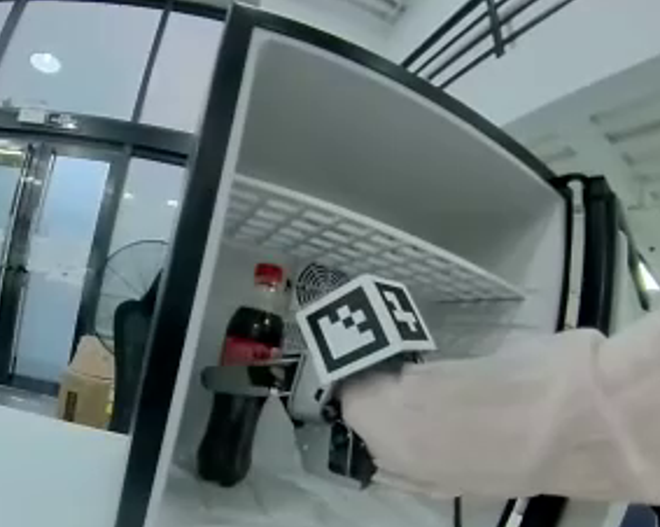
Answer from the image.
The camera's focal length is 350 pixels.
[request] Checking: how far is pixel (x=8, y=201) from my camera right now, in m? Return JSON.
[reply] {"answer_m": 2.448}
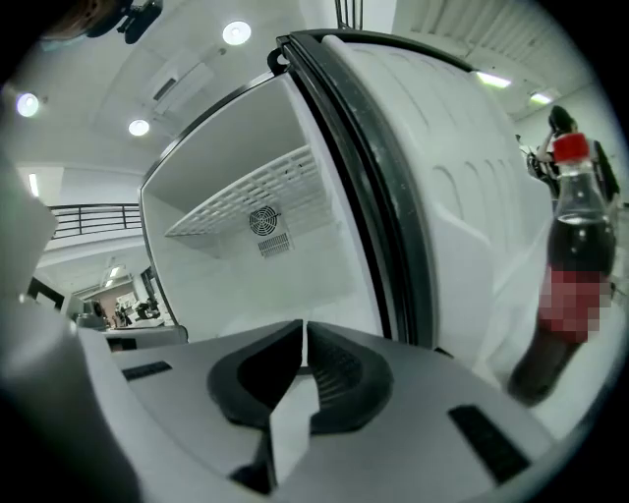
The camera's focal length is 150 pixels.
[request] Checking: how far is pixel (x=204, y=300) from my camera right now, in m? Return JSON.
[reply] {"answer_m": 0.320}
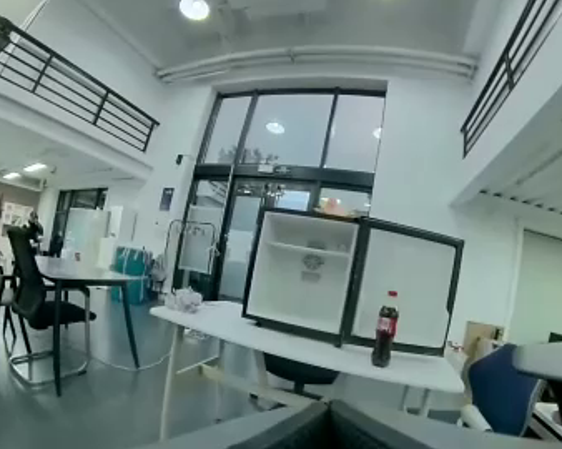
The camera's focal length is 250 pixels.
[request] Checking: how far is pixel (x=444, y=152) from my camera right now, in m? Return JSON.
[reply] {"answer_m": 3.419}
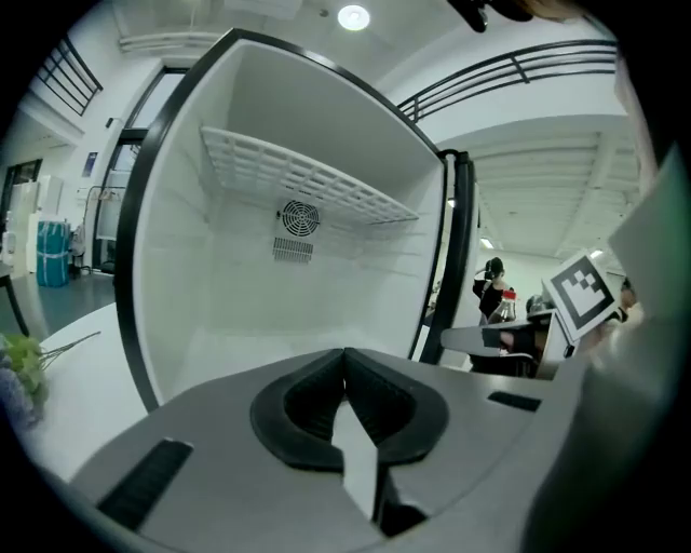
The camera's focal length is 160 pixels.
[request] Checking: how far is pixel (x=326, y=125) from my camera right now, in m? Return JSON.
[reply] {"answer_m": 0.200}
